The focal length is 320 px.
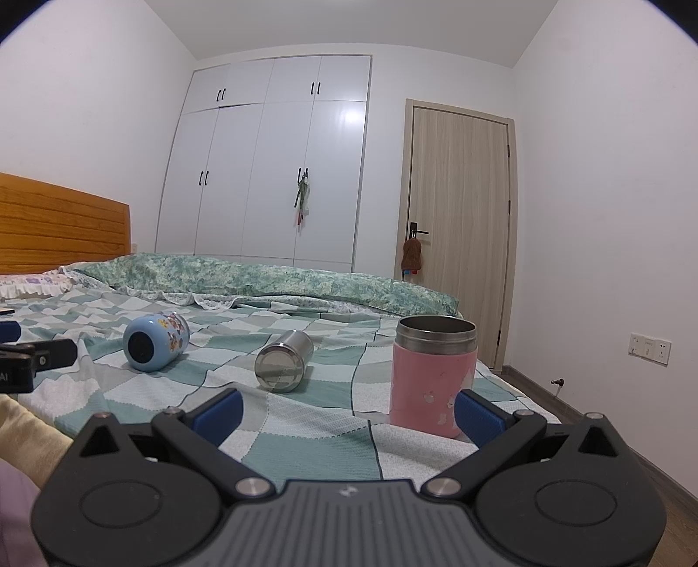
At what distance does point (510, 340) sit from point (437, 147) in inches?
62.69

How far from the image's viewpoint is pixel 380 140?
2218 mm

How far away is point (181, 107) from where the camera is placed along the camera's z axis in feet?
7.471

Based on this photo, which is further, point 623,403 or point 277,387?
point 623,403

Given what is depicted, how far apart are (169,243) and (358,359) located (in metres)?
2.507

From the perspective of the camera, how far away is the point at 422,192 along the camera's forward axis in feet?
7.354

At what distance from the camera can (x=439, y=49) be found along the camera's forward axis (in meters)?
2.062

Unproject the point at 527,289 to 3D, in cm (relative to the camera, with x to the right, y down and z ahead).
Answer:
(126.9, -18.5, 208.7)

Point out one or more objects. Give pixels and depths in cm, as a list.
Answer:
- steel cup (284,360): 39.4 cm
- blue cup (156,341): 39.0 cm
- pink cup (432,377): 27.2 cm

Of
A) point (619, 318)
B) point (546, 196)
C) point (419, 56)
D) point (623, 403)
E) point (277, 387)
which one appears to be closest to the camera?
point (277, 387)

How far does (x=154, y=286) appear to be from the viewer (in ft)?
3.914

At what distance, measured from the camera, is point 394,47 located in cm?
210.7

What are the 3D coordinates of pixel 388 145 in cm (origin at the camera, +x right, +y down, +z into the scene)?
(28.5, -129.2, 221.9)

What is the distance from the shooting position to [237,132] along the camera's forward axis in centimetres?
227.5

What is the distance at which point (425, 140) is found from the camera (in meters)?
2.195

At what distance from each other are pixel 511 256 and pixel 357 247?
1.187 meters

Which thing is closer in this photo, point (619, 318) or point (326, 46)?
point (619, 318)

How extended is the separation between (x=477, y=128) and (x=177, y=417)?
2776mm
